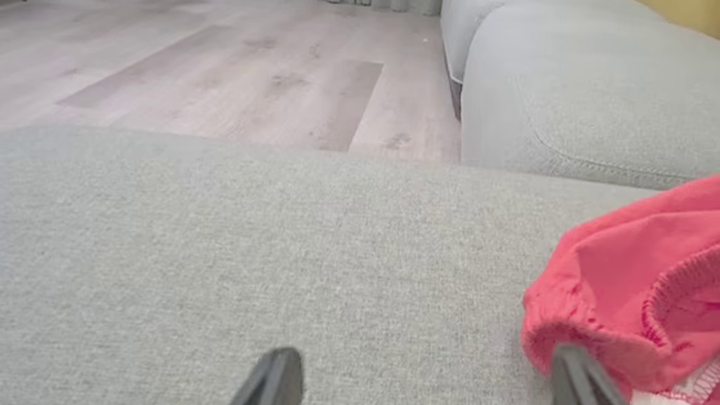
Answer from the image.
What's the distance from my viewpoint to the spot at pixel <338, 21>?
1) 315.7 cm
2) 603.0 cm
1
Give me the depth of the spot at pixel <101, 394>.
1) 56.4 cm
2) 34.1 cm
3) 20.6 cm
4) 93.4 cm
3
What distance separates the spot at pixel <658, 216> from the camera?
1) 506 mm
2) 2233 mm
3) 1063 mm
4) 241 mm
4
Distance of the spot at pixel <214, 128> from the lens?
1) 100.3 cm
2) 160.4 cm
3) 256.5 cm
2
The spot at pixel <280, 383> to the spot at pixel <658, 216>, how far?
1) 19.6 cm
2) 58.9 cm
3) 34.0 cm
1
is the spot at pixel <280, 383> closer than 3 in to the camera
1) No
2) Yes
1
